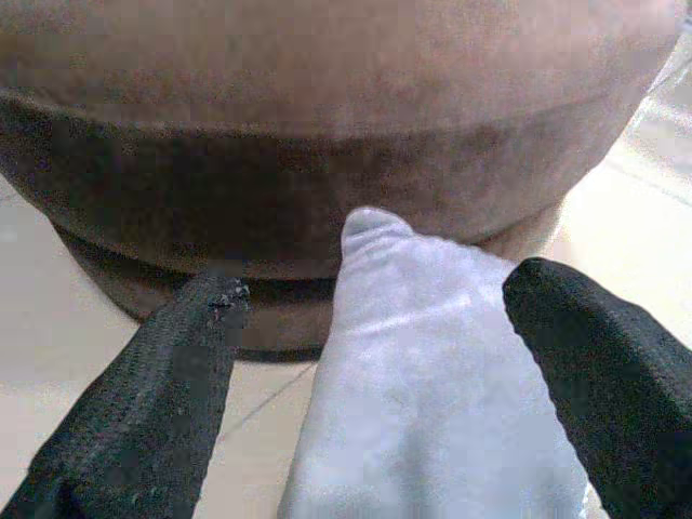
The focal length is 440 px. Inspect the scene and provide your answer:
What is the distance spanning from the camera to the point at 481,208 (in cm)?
38.2

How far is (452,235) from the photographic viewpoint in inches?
15.48

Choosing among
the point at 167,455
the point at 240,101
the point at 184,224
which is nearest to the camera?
the point at 167,455

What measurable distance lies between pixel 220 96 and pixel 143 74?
54 millimetres

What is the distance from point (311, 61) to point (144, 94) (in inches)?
4.33

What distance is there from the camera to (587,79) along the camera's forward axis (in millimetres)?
347

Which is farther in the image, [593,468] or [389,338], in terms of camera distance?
[389,338]

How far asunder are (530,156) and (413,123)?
123 millimetres

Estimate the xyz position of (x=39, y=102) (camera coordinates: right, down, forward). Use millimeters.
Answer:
(-212, -108, 296)

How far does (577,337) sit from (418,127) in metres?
0.24

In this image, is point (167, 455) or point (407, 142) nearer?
point (167, 455)

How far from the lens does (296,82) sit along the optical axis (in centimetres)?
28.1

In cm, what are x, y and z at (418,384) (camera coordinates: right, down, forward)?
(4.5, 8.3, 29.9)

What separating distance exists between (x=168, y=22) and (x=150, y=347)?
0.30 meters

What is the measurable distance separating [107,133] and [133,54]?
0.178 ft

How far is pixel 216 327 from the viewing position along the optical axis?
8.4cm

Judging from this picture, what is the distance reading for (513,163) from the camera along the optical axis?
35.5 centimetres

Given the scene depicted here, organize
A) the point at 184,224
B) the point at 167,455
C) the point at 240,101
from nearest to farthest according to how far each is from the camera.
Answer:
the point at 167,455
the point at 240,101
the point at 184,224

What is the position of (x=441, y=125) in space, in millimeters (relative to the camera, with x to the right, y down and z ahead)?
(61, -92, 301)

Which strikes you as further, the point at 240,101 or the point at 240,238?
the point at 240,238

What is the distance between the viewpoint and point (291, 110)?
0.921ft

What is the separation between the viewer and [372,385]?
30.5cm

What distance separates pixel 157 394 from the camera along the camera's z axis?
0.06m
